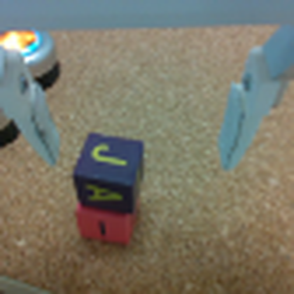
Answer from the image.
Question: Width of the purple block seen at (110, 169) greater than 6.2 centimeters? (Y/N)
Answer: N.

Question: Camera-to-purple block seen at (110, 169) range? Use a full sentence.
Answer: The photo places the purple block seen at (110, 169) at a depth of 21.2 centimeters.

